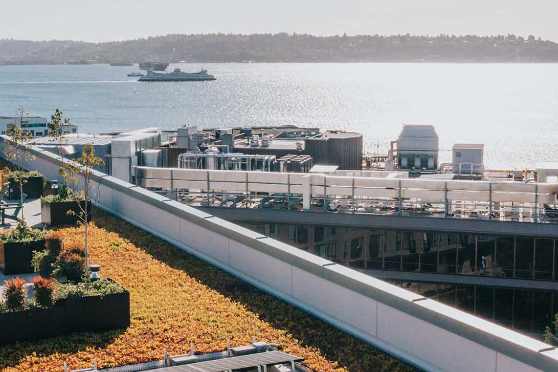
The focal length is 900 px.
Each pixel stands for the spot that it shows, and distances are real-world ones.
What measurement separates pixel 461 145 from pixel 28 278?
39.9 meters

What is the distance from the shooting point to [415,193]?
3677 centimetres

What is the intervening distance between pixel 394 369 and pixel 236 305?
3787mm

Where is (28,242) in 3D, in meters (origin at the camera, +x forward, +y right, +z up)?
(17.92, -5.07, -1.15)

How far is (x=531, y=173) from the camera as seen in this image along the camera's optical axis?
47839mm

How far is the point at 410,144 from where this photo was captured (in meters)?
57.0

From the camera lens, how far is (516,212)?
37043 mm

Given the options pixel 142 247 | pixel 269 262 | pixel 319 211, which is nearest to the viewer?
pixel 269 262

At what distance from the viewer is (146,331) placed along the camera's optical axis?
14.6m

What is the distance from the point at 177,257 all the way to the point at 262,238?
2.63 meters

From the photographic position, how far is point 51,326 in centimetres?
1429

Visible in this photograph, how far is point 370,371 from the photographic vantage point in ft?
42.5

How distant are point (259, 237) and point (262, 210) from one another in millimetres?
17857

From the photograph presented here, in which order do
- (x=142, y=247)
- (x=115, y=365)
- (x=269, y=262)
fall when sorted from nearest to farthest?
(x=115, y=365), (x=269, y=262), (x=142, y=247)

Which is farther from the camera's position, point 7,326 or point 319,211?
point 319,211

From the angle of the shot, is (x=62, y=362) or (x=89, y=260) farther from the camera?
(x=89, y=260)

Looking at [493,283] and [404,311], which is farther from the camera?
[493,283]

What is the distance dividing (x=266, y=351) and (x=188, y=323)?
1921 millimetres

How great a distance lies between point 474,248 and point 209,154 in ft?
46.6

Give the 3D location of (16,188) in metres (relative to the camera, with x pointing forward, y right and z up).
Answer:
(26.52, -7.91, -0.09)

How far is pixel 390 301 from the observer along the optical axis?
13.8m

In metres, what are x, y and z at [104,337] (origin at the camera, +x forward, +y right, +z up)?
(14.33, -2.80, -2.44)

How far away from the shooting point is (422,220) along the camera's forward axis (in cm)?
3639
